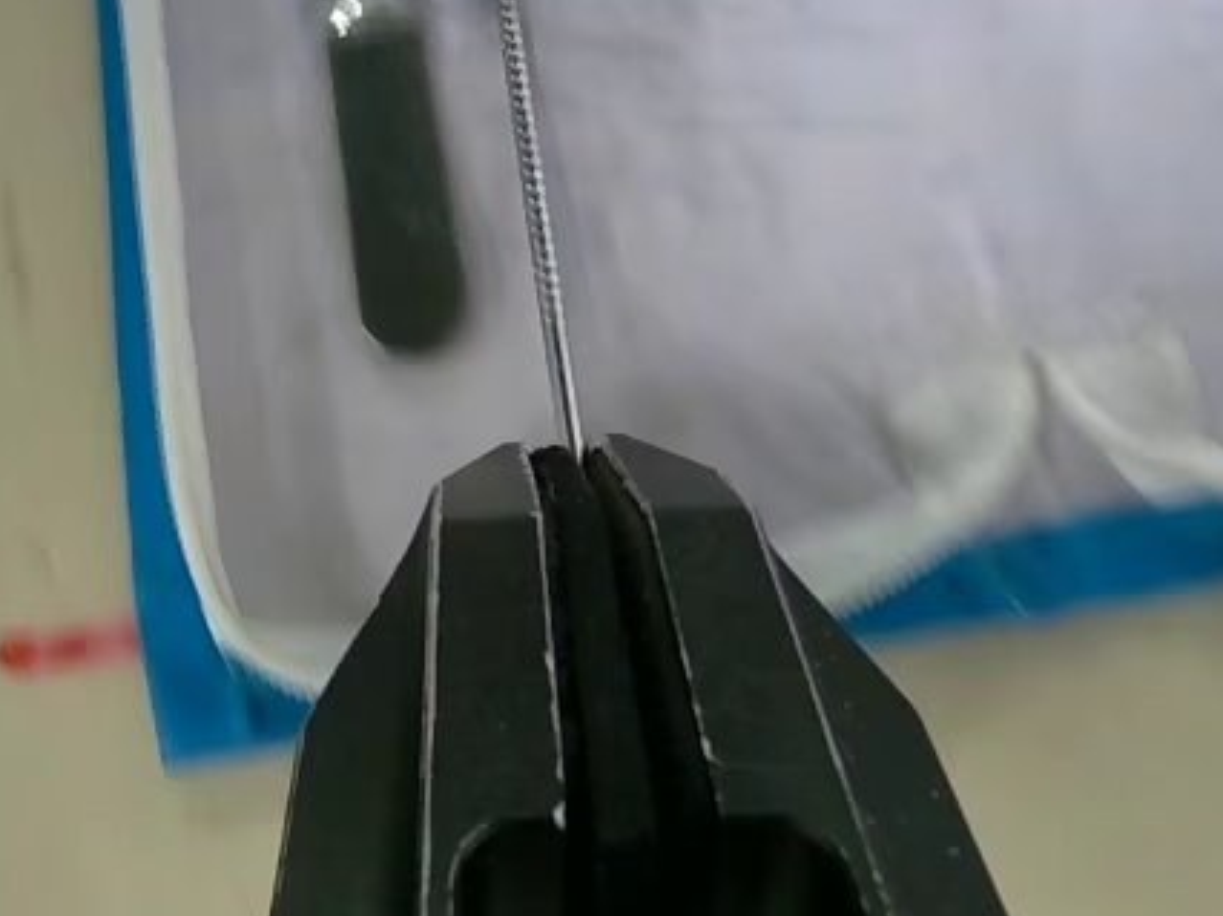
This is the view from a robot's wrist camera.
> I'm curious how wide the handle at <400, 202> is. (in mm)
around 11 mm
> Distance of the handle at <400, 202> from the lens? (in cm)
around 12.5 cm
